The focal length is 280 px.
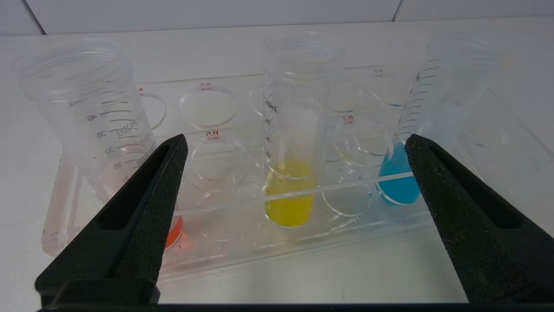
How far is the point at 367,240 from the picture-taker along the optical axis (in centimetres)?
19.3

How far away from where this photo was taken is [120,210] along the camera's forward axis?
0.263ft

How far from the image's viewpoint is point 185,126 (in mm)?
237

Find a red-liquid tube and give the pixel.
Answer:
[174, 229]

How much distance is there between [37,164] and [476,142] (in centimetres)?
36.7

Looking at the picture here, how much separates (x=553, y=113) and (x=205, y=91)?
14.12 inches

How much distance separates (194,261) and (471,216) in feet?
0.489

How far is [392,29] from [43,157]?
392mm

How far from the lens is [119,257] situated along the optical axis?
0.066 metres

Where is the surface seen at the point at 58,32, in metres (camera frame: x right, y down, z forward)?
(-0.225, -0.126, 0.287)

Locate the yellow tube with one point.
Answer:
[289, 187]

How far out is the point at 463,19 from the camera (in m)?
0.387

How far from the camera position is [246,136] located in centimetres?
23.5

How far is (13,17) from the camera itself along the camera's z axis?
10.54 inches

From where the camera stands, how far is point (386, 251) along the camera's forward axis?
0.189 meters

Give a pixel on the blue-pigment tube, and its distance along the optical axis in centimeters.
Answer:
(401, 190), 19.7 centimeters

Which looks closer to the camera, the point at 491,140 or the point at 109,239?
the point at 109,239

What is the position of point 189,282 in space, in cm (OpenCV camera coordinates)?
(-5.1, 7.7, 16.7)

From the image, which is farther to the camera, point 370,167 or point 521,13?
point 521,13

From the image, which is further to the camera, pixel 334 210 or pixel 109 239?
pixel 334 210
